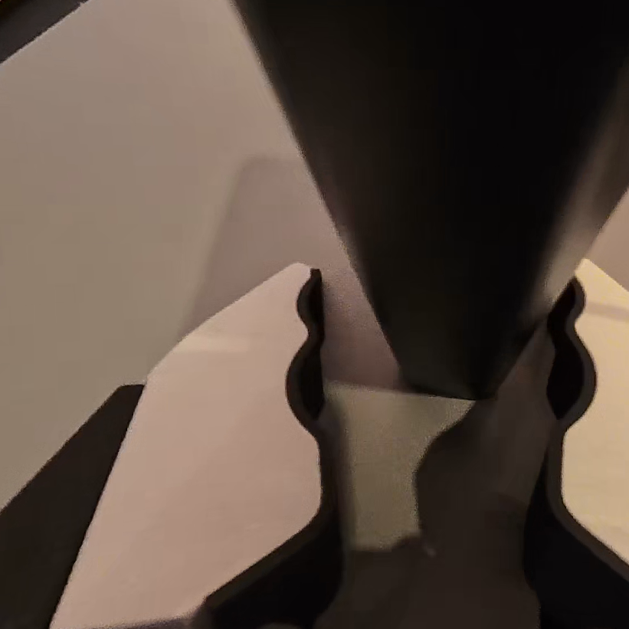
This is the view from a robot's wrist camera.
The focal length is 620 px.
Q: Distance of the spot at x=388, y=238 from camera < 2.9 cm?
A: no
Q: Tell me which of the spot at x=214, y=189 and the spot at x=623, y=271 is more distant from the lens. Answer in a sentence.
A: The farther one is the spot at x=214, y=189.
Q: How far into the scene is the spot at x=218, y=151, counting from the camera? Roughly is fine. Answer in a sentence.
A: The spot at x=218, y=151 sits about 16 cm away.
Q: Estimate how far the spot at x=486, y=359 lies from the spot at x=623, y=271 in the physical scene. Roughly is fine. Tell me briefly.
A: Approximately 7 cm.
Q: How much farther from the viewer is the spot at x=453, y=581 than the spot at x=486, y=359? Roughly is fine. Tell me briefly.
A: About 3 cm.
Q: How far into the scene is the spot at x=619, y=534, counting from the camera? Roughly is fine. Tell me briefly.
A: About 6 cm from the camera.
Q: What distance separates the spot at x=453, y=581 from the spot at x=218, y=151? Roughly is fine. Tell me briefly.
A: Roughly 12 cm.
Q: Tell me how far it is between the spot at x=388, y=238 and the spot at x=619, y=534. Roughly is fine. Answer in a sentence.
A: It's about 4 cm.
